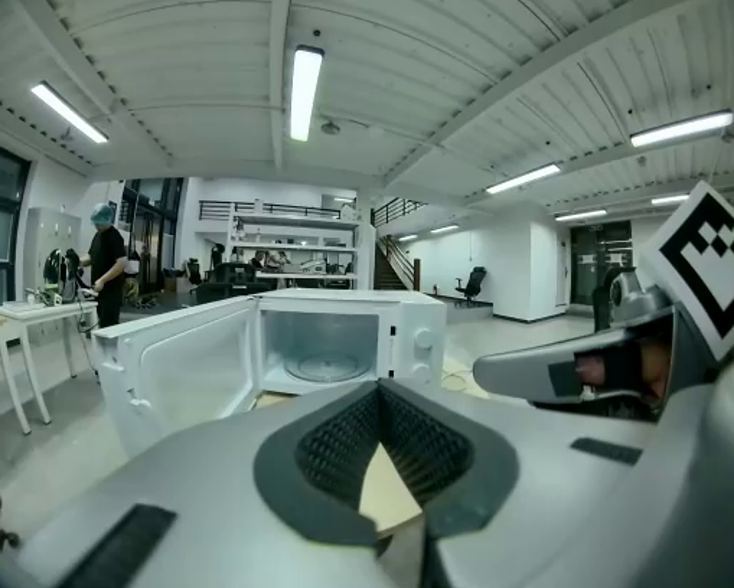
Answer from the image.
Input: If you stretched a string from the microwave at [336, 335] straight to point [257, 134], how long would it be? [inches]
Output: ~120.4 inches
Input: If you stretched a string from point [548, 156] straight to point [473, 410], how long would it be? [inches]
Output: ~162.0 inches
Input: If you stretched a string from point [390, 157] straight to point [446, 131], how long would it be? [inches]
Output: ~42.5 inches
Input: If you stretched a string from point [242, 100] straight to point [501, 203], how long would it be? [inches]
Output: ~202.4 inches
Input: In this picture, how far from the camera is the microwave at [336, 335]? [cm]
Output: Roughly 74.1 centimeters from the viewpoint.
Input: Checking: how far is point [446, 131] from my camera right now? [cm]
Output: Its depth is about 215.1 centimeters.
